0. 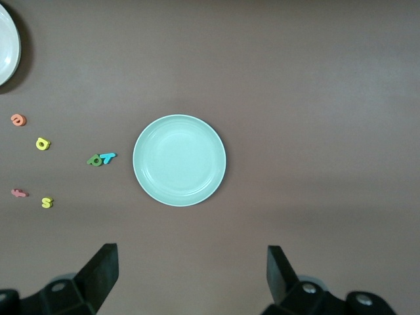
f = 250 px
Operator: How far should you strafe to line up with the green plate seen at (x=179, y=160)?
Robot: 2.2 inches left.
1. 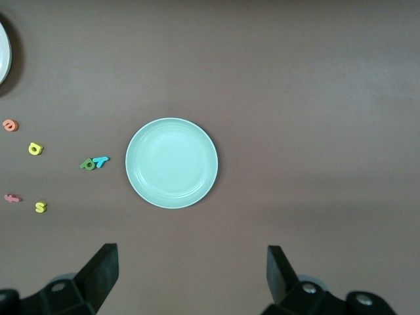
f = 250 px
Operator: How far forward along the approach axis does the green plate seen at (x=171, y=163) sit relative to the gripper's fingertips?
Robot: 15.9 inches.
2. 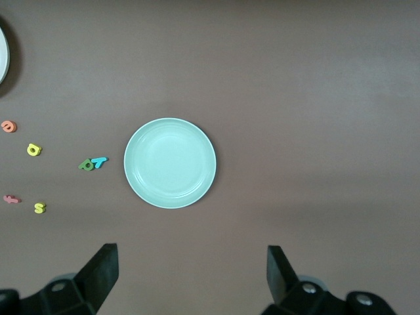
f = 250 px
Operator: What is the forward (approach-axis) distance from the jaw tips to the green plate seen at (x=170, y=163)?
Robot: 16.0 inches.
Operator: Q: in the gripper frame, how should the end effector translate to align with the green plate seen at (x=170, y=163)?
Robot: 3.0 inches left / 0.1 inches up.
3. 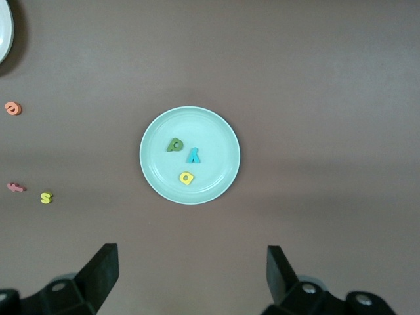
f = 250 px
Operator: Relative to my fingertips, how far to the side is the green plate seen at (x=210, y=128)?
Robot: 0.5 inches right.
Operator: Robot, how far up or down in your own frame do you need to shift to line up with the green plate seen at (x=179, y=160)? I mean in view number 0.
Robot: 0.4 inches up.
